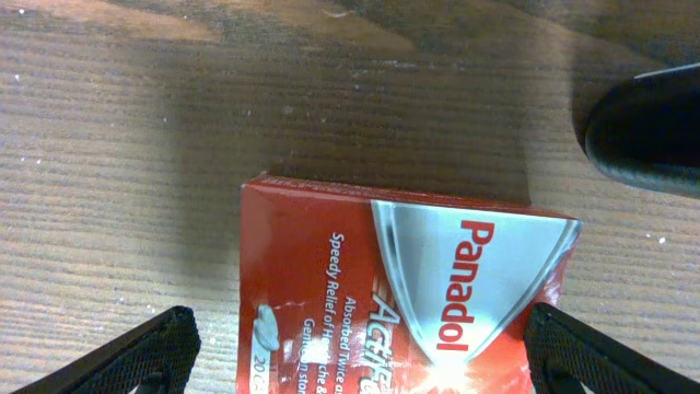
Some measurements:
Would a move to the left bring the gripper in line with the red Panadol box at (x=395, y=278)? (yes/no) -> No
